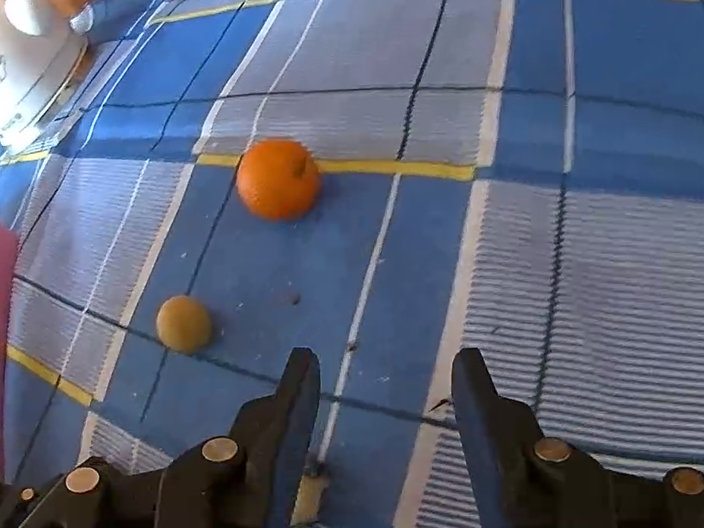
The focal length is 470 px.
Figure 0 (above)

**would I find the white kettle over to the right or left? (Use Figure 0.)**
Left

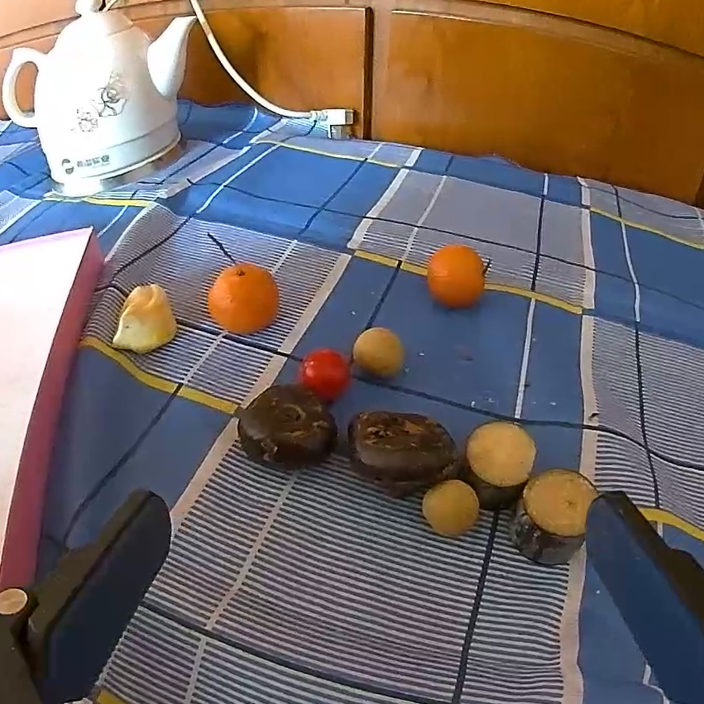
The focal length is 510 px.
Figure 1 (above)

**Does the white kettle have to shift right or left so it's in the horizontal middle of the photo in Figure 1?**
Right

